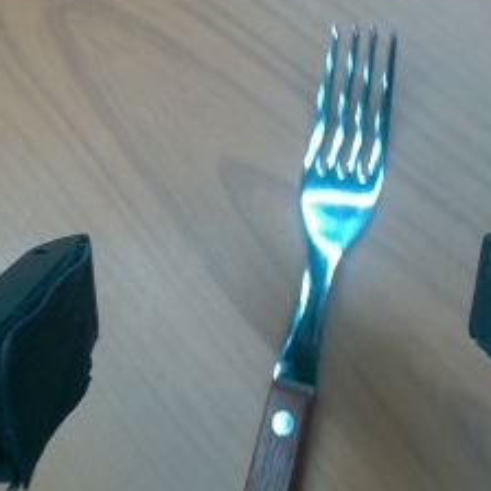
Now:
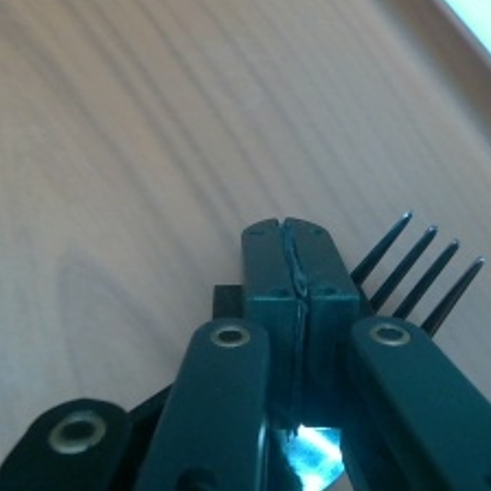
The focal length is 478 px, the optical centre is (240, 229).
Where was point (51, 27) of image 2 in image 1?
[149, 8]
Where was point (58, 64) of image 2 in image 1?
[164, 33]
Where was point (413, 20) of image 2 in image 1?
out of view
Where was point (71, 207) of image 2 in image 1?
[211, 128]
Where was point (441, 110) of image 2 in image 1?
out of view
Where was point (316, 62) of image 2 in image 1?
out of view
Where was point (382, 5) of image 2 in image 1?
out of view
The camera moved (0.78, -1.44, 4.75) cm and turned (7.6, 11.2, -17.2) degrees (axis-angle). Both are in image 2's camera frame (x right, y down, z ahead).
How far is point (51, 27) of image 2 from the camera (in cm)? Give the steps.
Same point in image 1: (149, 8)
Lens distortion: small
Corrected for the turn = (149, 8) rotated by (-7.6, -11.2, 17.2) degrees = (118, 42)
Shift in x = 118 - 51 = 67 px
Pixels from centre = 118 - 240 = -122 px
Depth = (focal length × move right - pixels from centre × move ahead) / shift = (478 × 0.78 - (-122) × 4.75) / 67 = (372.84 - (-579.5)) / 67 = 952.34 / 67 = 14.2 cm
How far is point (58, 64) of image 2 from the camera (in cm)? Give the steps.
Same point in image 1: (164, 33)
Lens distortion: small
Corrected for the turn = (164, 33) rotated by (-7.6, -11.2, 17.2) degrees = (124, 70)
Shift in x = 124 - 58 = 66 px
Pixels from centre = 124 - 240 = -116 px
Depth = (focal length × move right - pixels from centre × move ahead) / shift = (478 × 0.78 - (-116) × 4.75) / 66 = (372.84 - (-551)) / 66 = 923.84 / 66 = 14.0 cm
